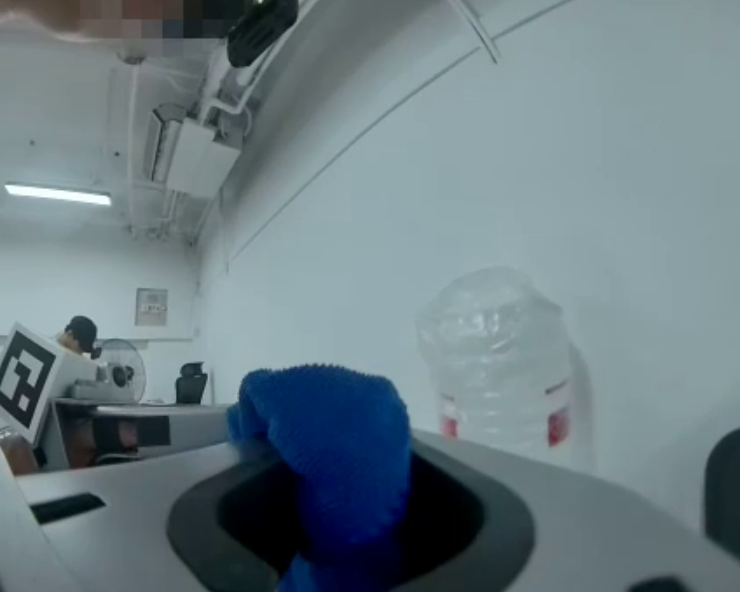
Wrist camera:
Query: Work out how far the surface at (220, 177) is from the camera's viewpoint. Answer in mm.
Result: 2040 mm
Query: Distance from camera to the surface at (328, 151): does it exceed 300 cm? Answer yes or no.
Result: no
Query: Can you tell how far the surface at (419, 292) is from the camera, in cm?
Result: 79.9 cm
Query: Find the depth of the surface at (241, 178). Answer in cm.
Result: 222.2 cm
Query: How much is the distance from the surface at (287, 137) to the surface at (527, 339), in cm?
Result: 184.2 cm
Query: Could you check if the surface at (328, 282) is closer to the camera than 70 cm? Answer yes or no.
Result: no
